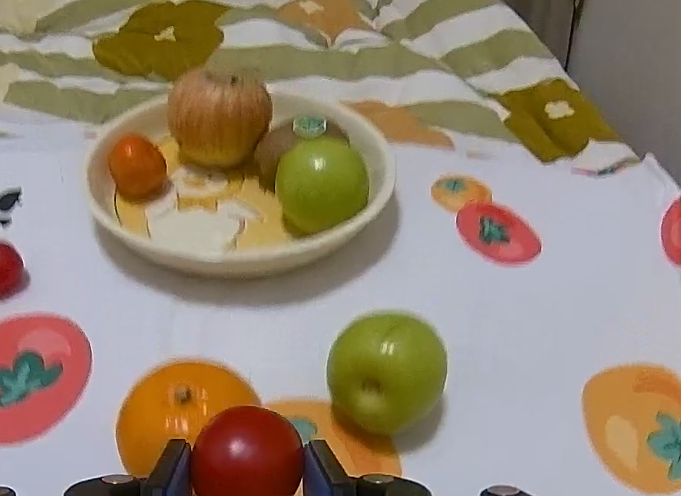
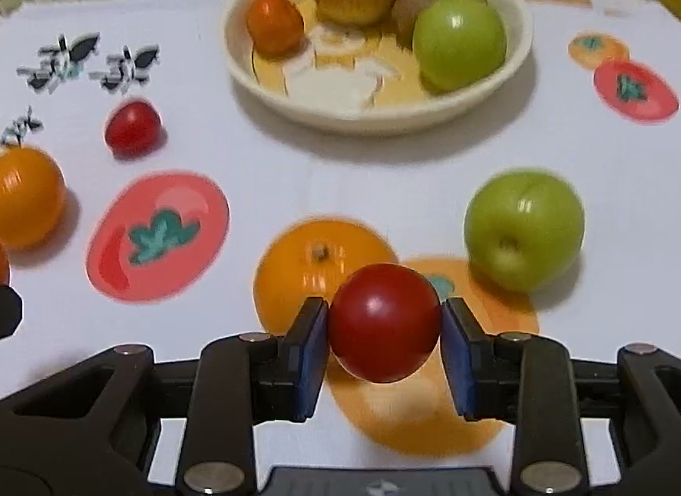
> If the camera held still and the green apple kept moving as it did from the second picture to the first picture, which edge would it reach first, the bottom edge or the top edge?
the bottom edge
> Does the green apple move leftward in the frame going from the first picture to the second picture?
no
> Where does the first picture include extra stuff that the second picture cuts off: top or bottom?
top
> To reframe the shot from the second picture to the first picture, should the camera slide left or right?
right
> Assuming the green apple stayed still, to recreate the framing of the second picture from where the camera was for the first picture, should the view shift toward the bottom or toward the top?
toward the bottom
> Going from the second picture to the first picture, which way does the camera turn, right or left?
right
